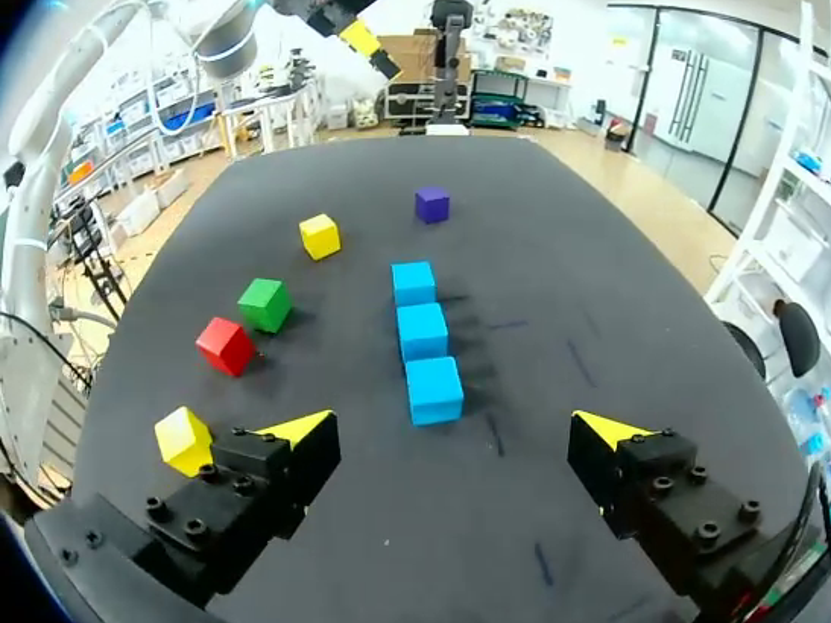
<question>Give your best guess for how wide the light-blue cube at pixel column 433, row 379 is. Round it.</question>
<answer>About 3 centimeters</answer>
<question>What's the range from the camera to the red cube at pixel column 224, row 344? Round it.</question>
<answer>About 18 centimeters</answer>
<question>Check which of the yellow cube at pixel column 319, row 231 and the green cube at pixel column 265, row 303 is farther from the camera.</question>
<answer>The yellow cube</answer>
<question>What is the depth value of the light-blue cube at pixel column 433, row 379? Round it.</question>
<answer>About 18 centimeters</answer>
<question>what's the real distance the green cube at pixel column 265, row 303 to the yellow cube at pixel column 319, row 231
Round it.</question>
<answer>About 10 centimeters</answer>
